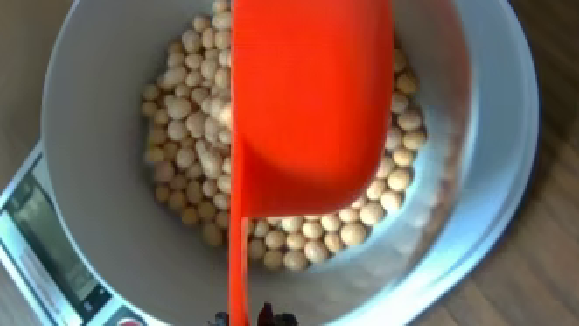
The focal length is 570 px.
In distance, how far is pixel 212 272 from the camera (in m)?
0.176

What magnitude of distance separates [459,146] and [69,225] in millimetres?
106

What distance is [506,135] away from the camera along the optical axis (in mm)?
170

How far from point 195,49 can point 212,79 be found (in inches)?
0.47

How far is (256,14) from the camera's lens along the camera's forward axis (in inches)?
3.72

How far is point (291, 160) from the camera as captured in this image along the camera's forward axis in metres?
0.094

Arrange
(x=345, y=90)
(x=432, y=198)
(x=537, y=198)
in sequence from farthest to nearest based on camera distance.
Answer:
(x=537, y=198) > (x=432, y=198) > (x=345, y=90)

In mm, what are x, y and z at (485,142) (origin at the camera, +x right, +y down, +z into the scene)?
(56, -6, 170)

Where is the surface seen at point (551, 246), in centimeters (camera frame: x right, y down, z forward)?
(8.8, 2.8, 20.0)

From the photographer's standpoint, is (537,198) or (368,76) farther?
(537,198)

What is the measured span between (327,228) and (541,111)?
8.7 centimetres

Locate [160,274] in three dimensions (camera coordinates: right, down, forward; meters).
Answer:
(-0.038, 0.033, 0.164)

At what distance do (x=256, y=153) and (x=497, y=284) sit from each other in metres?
0.142

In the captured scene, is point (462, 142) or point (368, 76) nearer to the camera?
point (368, 76)

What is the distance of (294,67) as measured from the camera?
0.308ft

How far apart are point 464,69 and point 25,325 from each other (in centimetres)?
23.1

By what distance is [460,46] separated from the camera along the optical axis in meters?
0.133

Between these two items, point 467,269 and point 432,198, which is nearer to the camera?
point 432,198

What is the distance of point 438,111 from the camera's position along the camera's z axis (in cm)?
16.2

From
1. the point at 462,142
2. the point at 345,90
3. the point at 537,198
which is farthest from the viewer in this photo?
the point at 537,198

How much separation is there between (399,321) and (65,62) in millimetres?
134

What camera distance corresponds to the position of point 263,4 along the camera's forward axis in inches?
3.75

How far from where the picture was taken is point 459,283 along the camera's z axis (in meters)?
0.207
